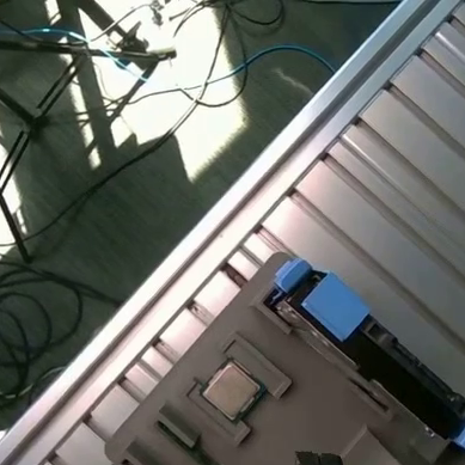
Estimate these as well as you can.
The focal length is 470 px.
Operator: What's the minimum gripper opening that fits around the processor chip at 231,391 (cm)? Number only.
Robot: 3.6
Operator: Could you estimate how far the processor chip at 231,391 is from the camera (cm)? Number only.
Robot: 35.1
